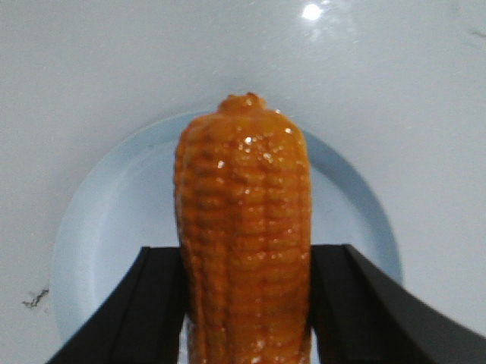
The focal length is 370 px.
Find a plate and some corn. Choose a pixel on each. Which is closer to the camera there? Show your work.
Plate: at (120, 210), depth ≈ 21.8 cm
Corn: at (241, 180), depth ≈ 9.2 cm
Compare the depths: 9.2 < 21.8
Closer to the camera: corn
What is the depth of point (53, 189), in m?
0.220
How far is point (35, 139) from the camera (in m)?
0.220
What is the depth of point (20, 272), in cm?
21.7
